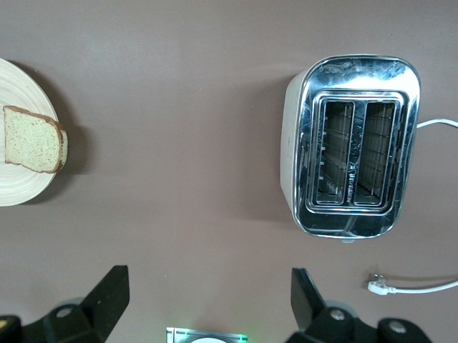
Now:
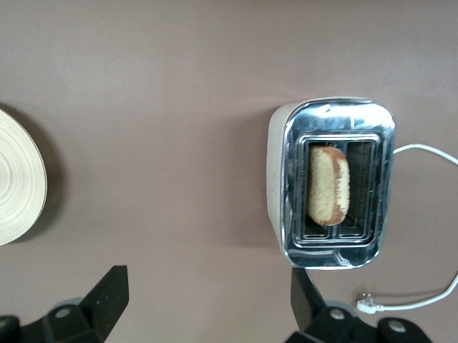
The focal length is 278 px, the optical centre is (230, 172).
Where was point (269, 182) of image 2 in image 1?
[283, 150]
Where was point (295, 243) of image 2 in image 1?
[308, 208]
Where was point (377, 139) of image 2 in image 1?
[401, 100]
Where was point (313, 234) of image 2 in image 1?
[327, 200]
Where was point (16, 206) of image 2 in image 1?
[31, 165]
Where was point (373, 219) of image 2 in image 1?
[391, 186]
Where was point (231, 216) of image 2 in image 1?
[243, 187]
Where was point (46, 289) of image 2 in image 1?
[59, 250]
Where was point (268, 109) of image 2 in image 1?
[286, 77]
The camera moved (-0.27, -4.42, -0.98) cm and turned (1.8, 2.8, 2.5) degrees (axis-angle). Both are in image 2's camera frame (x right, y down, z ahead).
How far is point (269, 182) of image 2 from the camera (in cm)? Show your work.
Match in image 1: (283, 150)
Lens distortion: small
With the camera's turn undone = (283, 150) rotated by (-1.8, -2.8, -2.5) degrees = (268, 157)
Parallax in y = 157 − 182 = -25 px
Pixels from centre = 157 − 172 = -15 px
Depth = (focal length × move down − pixels from centre × move ahead) / parallax = (278 × (-4.42) − (-15) × (-0.98)) / (-25) = (-1228.76 − 14.7) / (-25) = -1243.46 / (-25) = 49.7 cm
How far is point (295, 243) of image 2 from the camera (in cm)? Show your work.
Match in image 1: (308, 208)
Lens distortion: small
With the camera's turn undone = (308, 208) rotated by (-1.8, -2.8, -2.5) degrees = (296, 213)
Parallax in y = 213 − 243 = -30 px
Pixels from centre = 213 − 172 = 41 px
Depth = (focal length × move down − pixels from centre × move ahead) / parallax = (278 × (-4.42) − 41 × (-0.98)) / (-30) = (-1228.76 − (-40.18)) / (-30) = -1188.58 / (-30) = 39.6 cm
